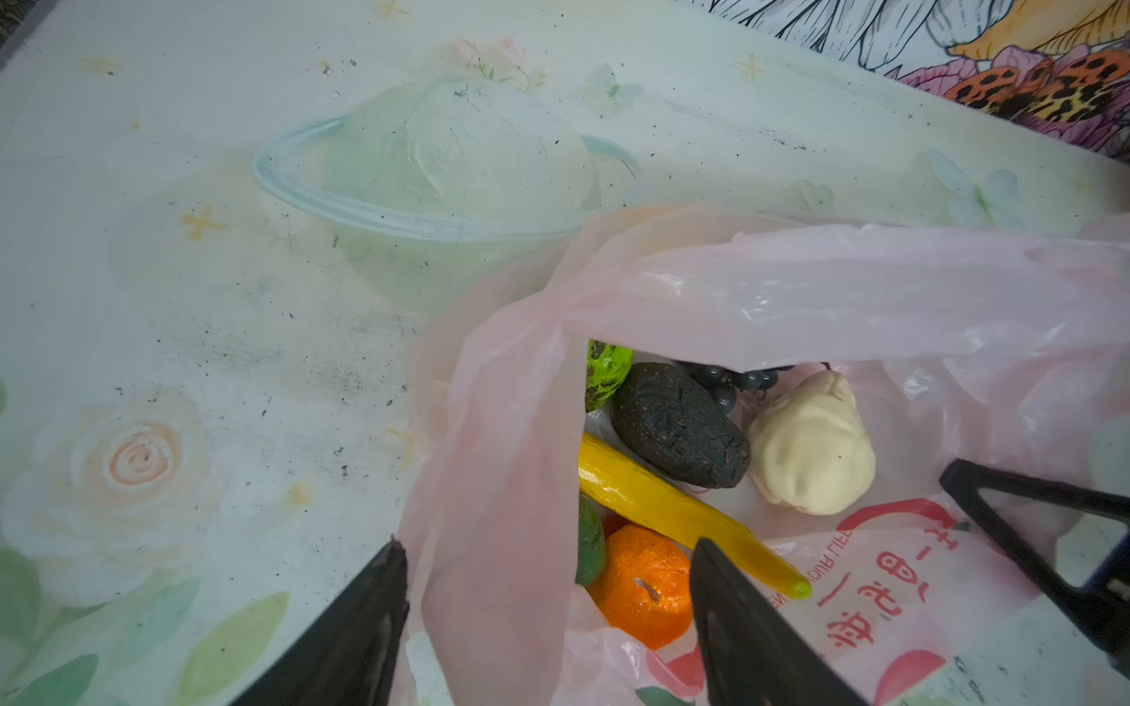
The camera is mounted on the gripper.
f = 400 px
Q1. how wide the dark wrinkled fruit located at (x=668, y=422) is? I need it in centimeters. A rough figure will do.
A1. About 5 cm, judging by the image.

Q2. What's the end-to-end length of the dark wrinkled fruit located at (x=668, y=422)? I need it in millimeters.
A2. Somewhere around 80 mm.

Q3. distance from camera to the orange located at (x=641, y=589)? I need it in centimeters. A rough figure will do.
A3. That's 19 cm.

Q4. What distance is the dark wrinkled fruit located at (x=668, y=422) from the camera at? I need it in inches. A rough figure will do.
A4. About 8 in.

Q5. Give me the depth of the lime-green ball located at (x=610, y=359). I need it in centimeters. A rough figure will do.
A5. The depth is 21 cm.

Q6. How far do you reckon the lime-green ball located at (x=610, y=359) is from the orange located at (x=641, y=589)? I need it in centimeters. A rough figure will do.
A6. About 11 cm, straight-line.

